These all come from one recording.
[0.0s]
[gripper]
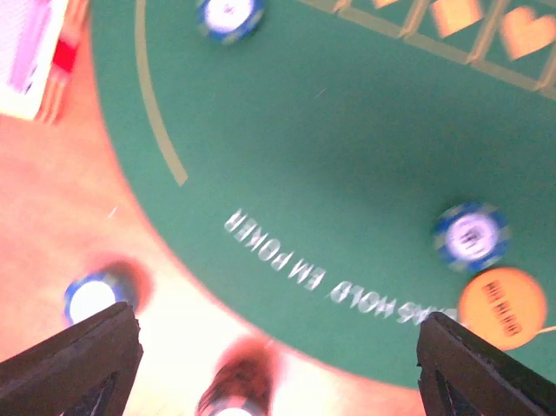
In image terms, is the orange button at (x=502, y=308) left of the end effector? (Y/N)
N
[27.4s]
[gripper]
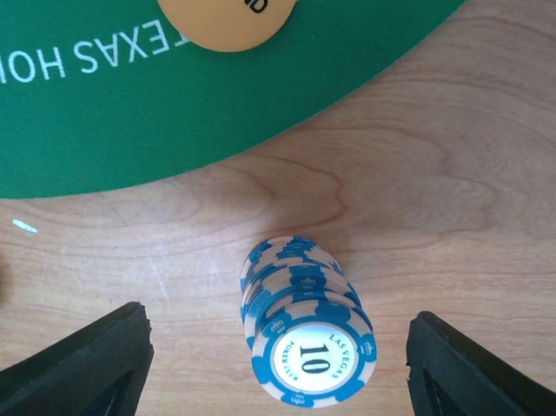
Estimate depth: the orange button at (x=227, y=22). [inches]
4.5
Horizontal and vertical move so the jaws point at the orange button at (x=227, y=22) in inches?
left by 0.7, up by 3.1
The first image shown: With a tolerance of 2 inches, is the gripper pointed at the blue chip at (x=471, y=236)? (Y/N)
N
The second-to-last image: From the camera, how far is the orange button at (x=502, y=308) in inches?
8.1
